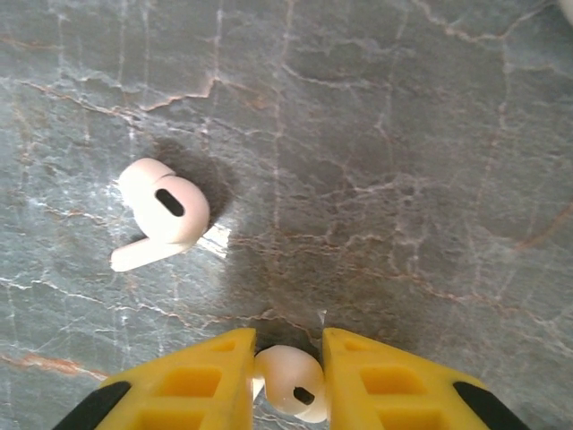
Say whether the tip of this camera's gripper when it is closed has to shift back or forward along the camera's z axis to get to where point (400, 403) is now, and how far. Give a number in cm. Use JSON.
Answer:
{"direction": "back", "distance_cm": 3.6}

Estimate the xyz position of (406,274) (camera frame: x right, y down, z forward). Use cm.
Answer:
(2.7, 1.5, 8.3)

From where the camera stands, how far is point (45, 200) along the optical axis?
0.306 ft

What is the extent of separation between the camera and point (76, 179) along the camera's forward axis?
0.294 feet

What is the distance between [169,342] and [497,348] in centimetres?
8.8

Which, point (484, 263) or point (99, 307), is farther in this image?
point (99, 307)

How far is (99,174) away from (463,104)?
0.281 feet

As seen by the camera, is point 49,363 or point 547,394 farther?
point 49,363

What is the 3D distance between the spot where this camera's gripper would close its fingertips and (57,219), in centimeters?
7.2

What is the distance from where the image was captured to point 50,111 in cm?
8.5

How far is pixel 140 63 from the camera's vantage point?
0.254 ft

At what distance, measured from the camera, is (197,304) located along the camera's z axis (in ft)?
0.314

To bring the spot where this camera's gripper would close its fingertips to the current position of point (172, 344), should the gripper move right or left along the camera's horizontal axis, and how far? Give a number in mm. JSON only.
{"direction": "left", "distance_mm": 35}

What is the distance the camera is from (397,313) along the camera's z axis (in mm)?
86

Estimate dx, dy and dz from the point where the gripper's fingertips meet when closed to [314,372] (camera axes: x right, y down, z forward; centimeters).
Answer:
(0.6, 0.4, -0.9)

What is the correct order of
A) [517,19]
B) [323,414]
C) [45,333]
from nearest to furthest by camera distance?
[517,19] < [323,414] < [45,333]

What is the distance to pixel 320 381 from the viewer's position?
0.277 feet

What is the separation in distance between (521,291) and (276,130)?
0.218ft

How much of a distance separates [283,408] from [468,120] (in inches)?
3.00

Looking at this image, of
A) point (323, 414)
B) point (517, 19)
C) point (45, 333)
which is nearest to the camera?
point (517, 19)

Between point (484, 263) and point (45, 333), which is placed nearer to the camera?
point (484, 263)

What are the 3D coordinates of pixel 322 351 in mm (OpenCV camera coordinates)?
(9, 37, 92)

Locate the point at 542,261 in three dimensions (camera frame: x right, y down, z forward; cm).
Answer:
(5.5, 1.1, 7.6)

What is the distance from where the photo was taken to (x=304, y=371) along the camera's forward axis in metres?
0.084

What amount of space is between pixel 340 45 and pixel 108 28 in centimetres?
5.1

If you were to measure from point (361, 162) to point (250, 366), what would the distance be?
0.050 m

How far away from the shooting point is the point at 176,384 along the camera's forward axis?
0.070 m
